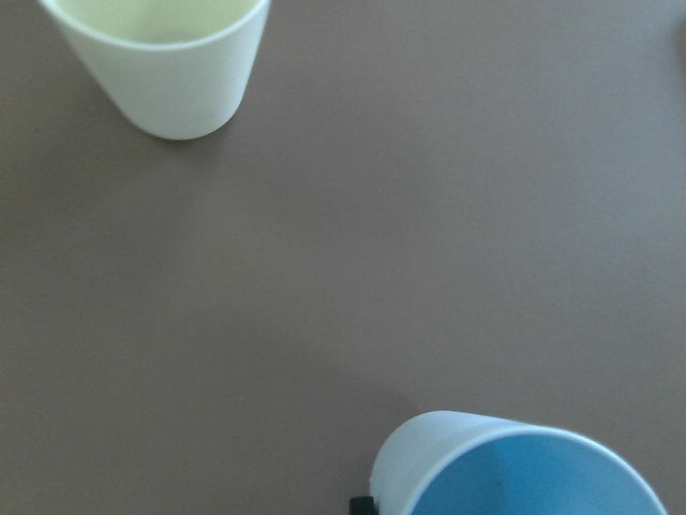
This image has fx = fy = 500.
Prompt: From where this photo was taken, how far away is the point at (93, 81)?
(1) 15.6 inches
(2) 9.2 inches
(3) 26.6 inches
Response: 2

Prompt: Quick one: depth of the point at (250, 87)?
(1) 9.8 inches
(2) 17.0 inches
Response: 1

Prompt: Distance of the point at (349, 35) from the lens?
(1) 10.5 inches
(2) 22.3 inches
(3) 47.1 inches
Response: 1

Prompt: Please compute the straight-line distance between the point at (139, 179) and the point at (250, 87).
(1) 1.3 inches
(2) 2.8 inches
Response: 2

